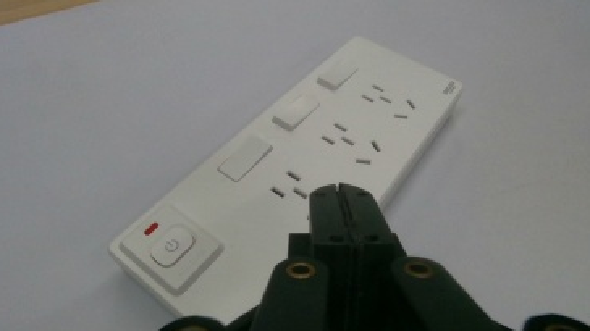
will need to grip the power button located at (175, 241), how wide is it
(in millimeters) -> 18 millimeters
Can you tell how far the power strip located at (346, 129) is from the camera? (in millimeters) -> 201 millimeters
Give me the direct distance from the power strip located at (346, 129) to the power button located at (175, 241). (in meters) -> 0.110 meters
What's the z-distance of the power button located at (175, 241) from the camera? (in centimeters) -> 15.4 centimeters
